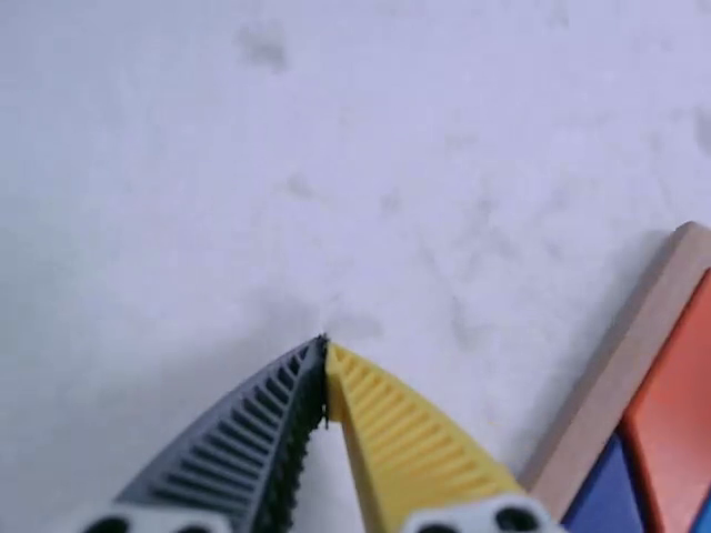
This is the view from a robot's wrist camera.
Point [636, 173] appears at a camera distance of 0.153 m.
distance from point [202, 454] to point [664, 26] is roughly 0.192 m
From the viewpoint of this photo, point [202, 454] is 0.087 m away.
The distance between the lens and point [149, 340] is 0.139 m.
The distance from the camera to point [664, 26] is 0.170 m.
The camera sees point [197, 93] at a depth of 0.162 m.
Point [197, 93] and point [243, 237] are 0.052 m apart.
Relative to the camera, point [44, 340] sits at a depth of 0.140 m.
